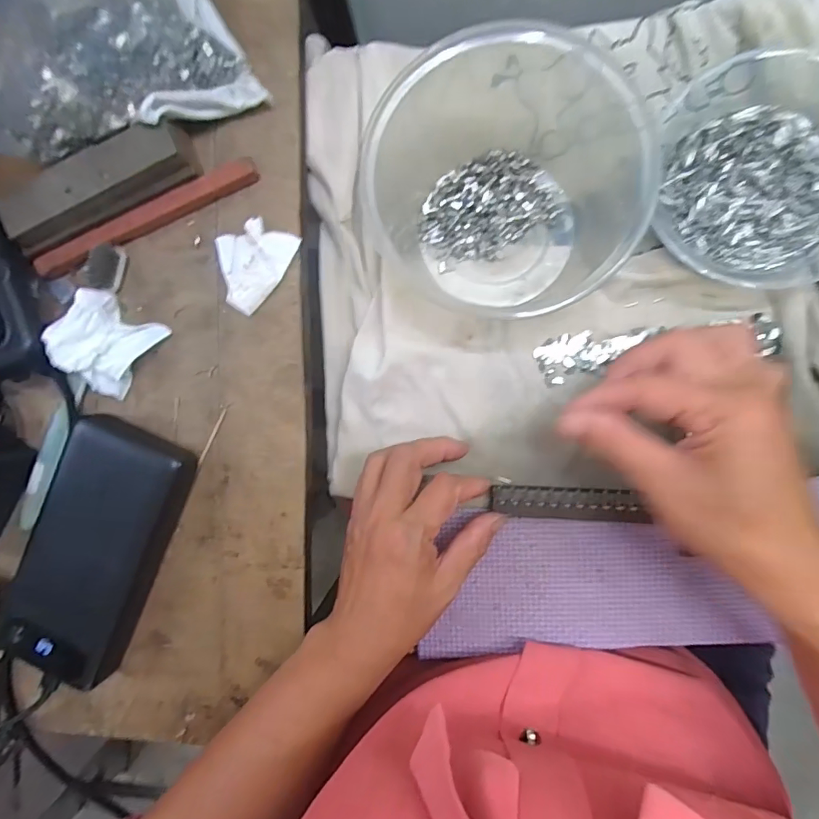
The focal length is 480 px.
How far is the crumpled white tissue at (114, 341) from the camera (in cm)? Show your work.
Edges: (44, 330), (131, 383)
Actual span ≈ 6.0 cm
Span in pixels = √((131 - 44)² + (383 - 330)²) = 102 px
Distance = focal length · actual span / span in pixels = 480 · 6.0 / 102 = 28.2 cm
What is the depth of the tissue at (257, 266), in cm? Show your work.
Edges: (286, 232), (241, 313)
Actual span ≈ 5.6 cm
Span in pixels = √((286 - 241)² + (313 - 232)²) = 93 px
Distance = focal length · actual span / span in pixels = 480 · 5.6 / 93 = 28.9 cm
